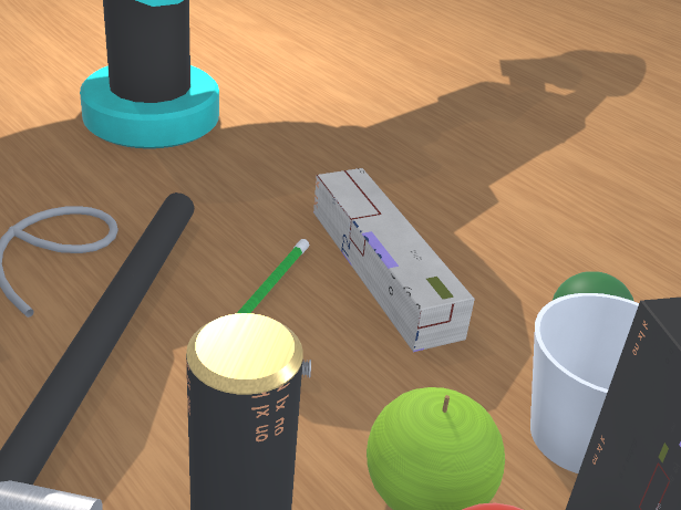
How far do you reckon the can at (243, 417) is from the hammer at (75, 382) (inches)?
7.1 in
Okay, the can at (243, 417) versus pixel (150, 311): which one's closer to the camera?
the can at (243, 417)
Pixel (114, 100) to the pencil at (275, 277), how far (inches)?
10.8 in
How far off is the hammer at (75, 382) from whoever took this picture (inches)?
20.5 in
